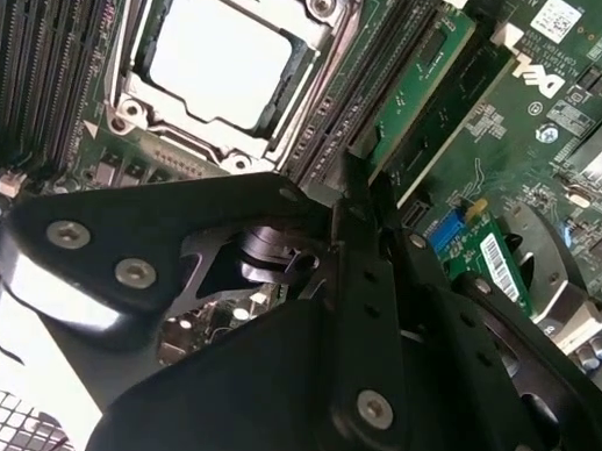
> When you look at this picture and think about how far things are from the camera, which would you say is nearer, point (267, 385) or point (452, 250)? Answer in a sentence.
Looking at point (267, 385) and point (452, 250), the camera sits closer to point (267, 385).
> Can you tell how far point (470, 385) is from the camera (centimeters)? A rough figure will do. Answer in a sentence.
Measured from the camera, point (470, 385) is 8 cm away.
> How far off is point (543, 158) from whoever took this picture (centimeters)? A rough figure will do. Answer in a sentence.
The distance between the lens and point (543, 158) is 18 cm.
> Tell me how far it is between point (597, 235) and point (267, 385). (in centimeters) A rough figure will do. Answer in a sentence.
The actual distance between point (597, 235) and point (267, 385) is close to 19 cm.
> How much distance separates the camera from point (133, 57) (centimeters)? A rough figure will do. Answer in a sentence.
In this image, the depth of point (133, 57) is roughly 17 cm.
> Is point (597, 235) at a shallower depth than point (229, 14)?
Nope.
